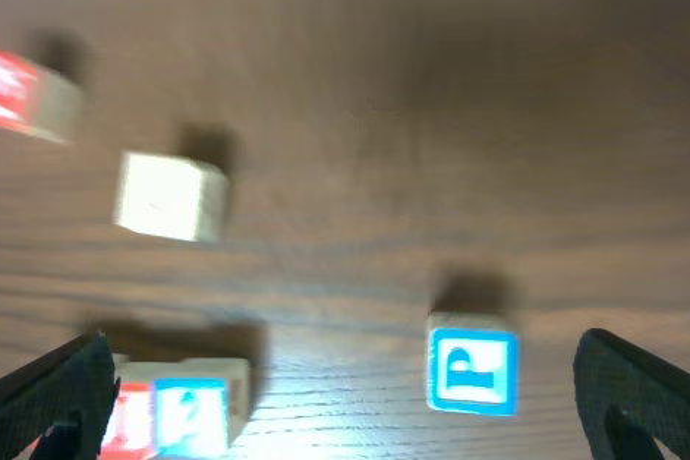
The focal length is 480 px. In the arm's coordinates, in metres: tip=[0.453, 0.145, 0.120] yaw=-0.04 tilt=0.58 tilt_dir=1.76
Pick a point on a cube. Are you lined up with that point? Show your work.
Cube: pixel (8, 93)
Spot straight below the gripper: (378, 308)
Gap right in the picture ≈ -0.166 m
Gap up in the picture ≈ 0.096 m
Picture right, in the arm's axes = (cos(yaw), sin(yaw)) = (cos(-0.04), sin(-0.04)) = (0.999, -0.040)
Picture up, in the arm's axes = (-sin(yaw), cos(yaw)) = (0.040, 0.999)
Move = gap right · picture right + gap up · picture up = -0.166 · (0.999, -0.040) + 0.096 · (0.040, 0.999) = (-0.162, 0.103) m
Target = tip + move = (0.453, 0.145) + (-0.162, 0.103) = (0.291, 0.248) m
Distance to move = √((-0.162)² + 0.103²) = 0.192 m
Lined up (within 0.02 m)? 0.192 ≥ 0.02, so no
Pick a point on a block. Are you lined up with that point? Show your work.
Block: pixel (173, 188)
Spot straight below the gripper: (378, 308)
Gap right in the picture ≈ -0.084 m
Gap up in the picture ≈ 0.051 m
Picture right, in the arm's axes = (cos(yaw), sin(yaw)) = (cos(-0.04), sin(-0.04)) = (0.999, -0.040)
Picture up, in the arm's axes = (-sin(yaw), cos(yaw)) = (0.040, 0.999)
Move = gap right · picture right + gap up · picture up = -0.084 · (0.999, -0.040) + 0.051 · (0.040, 0.999) = (-0.082, 0.054) m
Target = tip + move = (0.453, 0.145) + (-0.082, 0.054) = (0.371, 0.199) m
Distance to move = √((-0.082)² + 0.054²) = 0.098 m
Lined up (within 0.02 m)? 0.098 ≥ 0.02, so no
